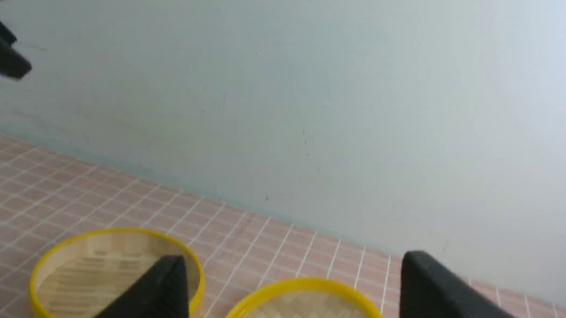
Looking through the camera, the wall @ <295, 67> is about 82.3 centimeters away.
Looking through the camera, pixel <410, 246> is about 89.2 centimeters away.
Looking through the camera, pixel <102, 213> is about 90.0 centimeters away.
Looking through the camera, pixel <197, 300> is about 64.5 centimeters away.
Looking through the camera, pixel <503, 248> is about 84.0 centimeters away.
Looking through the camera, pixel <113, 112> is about 97.3 centimeters away.
